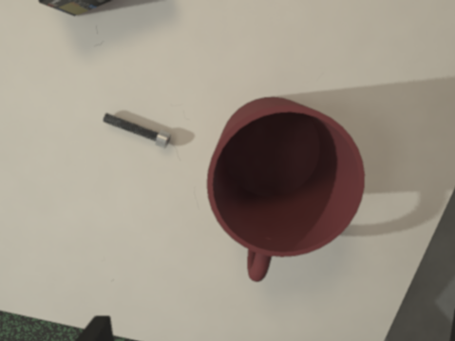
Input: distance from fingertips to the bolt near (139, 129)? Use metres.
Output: 0.183 metres
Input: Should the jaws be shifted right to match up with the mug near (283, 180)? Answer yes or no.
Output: yes
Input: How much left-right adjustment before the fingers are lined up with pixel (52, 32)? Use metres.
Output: left by 0.147 metres
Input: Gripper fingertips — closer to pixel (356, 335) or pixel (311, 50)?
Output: pixel (311, 50)
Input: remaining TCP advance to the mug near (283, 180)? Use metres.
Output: 0.161 metres
